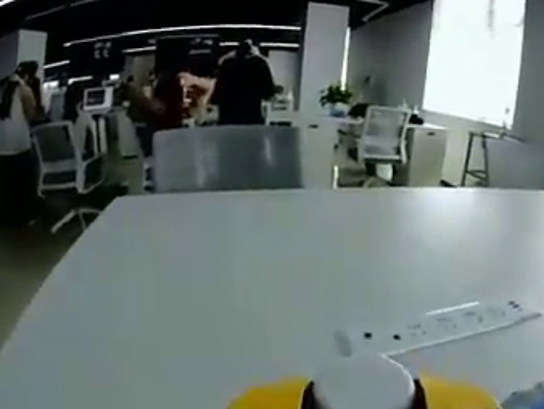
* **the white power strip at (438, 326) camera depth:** 355 millimetres.
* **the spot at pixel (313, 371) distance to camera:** 307 millimetres.
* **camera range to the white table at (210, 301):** 427 millimetres.
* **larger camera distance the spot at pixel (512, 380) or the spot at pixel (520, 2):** The spot at pixel (520, 2).
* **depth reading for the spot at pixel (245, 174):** 954 millimetres.
